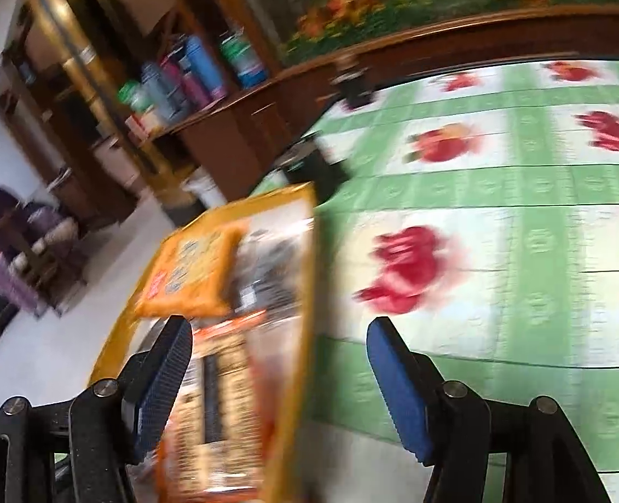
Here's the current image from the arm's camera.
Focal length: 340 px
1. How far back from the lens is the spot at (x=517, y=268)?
20.0 cm
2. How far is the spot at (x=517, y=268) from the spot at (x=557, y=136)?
18.8 cm
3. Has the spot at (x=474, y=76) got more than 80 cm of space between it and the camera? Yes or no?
no
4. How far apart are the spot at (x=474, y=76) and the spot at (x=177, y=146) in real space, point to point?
196.8 cm
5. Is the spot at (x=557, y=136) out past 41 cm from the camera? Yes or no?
no
